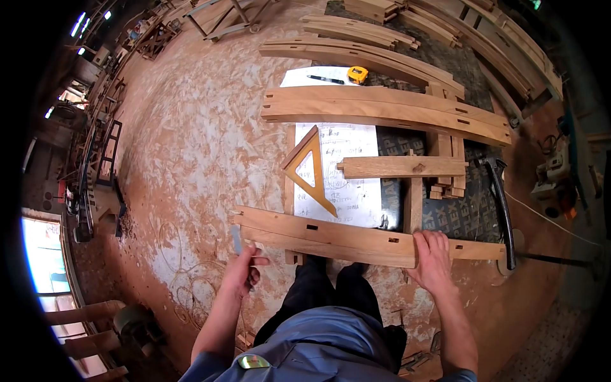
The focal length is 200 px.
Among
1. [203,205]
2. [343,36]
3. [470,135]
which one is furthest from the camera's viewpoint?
[203,205]

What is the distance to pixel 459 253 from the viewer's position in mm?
371

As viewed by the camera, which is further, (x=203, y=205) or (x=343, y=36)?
(x=203, y=205)

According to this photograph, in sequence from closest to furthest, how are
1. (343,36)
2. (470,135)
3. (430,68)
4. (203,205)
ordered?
(470,135) → (430,68) → (343,36) → (203,205)

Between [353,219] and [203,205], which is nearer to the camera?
[353,219]

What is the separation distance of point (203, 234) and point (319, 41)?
1.572 meters

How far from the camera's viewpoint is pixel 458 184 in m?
0.425

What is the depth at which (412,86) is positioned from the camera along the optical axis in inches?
22.22

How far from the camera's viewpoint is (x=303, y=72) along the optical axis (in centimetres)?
61.3

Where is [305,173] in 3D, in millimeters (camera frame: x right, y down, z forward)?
(-38, -55, 479)

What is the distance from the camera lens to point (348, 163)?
1.426 feet

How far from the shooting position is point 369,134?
0.474 meters

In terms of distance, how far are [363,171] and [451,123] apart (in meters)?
0.278

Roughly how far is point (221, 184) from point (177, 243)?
772 millimetres

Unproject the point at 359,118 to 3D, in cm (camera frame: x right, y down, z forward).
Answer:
(9.3, -18.5, 44.2)

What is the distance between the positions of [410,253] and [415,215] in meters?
0.105

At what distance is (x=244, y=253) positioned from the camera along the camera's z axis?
15.61 inches

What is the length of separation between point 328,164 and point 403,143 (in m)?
0.259

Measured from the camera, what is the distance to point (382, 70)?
563mm

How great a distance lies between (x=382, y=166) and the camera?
42.8 centimetres

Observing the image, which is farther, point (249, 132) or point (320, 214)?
point (249, 132)

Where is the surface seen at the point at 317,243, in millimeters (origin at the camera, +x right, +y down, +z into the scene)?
(-9, 104, 416)

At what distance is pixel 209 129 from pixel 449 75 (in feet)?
5.737
